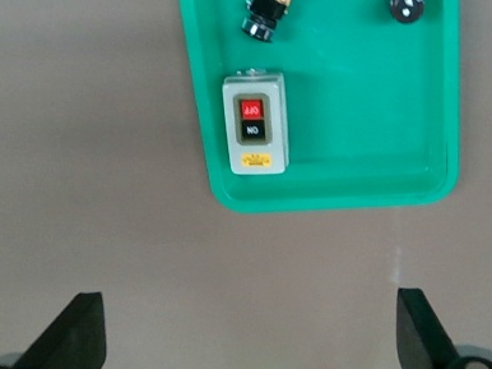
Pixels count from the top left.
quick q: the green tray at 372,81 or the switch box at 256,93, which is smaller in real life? The switch box
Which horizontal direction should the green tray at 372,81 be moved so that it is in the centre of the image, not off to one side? Left
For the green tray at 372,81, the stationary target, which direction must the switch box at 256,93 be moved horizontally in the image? Right
